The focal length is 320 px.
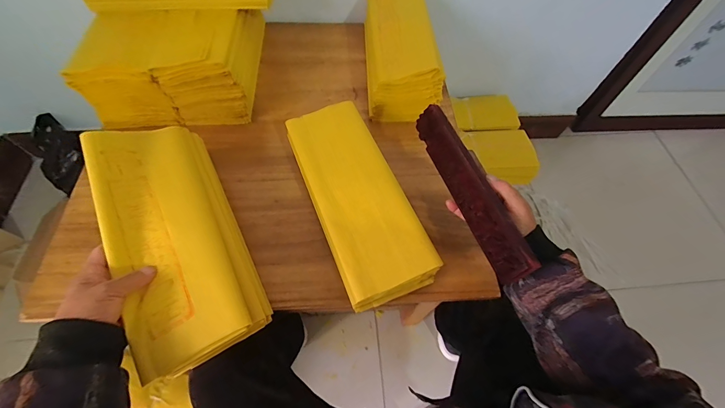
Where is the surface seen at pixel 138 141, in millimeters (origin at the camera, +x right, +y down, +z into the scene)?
(-309, -86, 444)

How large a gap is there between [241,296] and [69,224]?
36.6 cm

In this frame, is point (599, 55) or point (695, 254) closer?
point (599, 55)

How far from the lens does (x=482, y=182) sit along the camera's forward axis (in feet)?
1.277

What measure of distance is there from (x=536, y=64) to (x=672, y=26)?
12.98 inches

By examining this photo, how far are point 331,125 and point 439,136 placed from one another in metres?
0.185

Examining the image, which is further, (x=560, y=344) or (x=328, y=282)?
(x=328, y=282)

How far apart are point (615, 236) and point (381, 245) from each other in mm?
1329

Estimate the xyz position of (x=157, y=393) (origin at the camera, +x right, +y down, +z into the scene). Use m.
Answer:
(-0.439, 0.406, 0.689)

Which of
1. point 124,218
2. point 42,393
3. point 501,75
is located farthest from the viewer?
point 501,75

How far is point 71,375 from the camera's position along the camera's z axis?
0.878ft

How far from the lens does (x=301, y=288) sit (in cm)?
47.2

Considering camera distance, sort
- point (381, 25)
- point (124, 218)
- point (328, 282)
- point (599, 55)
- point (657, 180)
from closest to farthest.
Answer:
point (124, 218), point (328, 282), point (381, 25), point (599, 55), point (657, 180)

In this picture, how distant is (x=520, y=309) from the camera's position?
15.23 inches

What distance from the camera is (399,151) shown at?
0.601 meters

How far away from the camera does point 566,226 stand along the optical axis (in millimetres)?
1041

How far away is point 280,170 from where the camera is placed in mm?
568

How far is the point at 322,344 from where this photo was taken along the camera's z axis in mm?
846

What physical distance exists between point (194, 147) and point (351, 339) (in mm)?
629

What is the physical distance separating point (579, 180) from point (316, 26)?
1165 mm

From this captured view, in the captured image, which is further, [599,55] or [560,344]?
[599,55]

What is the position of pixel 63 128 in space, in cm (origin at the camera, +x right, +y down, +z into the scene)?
(-90.3, -22.7, 97.2)

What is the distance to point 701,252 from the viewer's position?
1.167 m
